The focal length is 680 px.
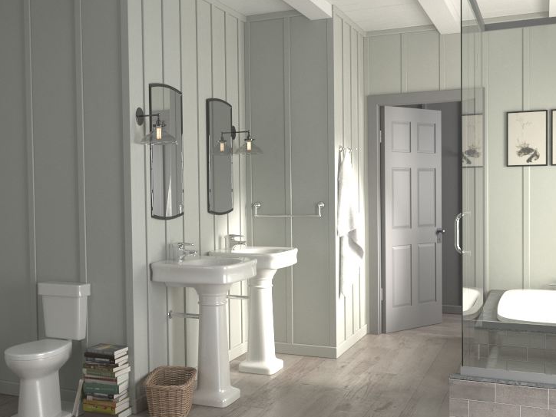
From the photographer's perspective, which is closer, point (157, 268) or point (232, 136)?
point (157, 268)

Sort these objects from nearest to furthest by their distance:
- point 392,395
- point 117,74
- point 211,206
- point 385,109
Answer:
point 117,74 < point 392,395 < point 211,206 < point 385,109

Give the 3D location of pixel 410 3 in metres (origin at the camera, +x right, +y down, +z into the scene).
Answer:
(1.03, -1.60, 5.40)

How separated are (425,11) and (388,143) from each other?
1250mm

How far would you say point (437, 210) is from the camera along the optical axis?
6821mm

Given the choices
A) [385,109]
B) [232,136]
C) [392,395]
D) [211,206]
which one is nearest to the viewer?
[392,395]

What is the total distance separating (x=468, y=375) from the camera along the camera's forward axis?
129 inches

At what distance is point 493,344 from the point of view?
324 cm

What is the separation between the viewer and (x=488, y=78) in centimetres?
322

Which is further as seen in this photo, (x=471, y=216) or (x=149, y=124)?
(x=149, y=124)

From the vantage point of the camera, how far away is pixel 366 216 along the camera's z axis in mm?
6362

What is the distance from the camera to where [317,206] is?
546cm

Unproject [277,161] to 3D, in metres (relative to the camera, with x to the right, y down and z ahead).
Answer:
(-0.01, -0.38, 5.57)

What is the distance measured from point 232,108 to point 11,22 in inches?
70.9

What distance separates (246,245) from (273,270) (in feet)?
2.35

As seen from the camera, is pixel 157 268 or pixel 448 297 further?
pixel 448 297

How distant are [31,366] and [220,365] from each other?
3.79 feet

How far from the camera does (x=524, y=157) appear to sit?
3.17 m

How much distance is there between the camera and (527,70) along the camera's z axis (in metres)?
3.16

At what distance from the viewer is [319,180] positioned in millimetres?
5451

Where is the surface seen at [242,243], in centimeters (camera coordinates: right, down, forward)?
(-27, 26, 511)

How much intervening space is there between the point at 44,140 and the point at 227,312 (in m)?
1.98

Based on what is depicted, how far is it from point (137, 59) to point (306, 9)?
1.58 m
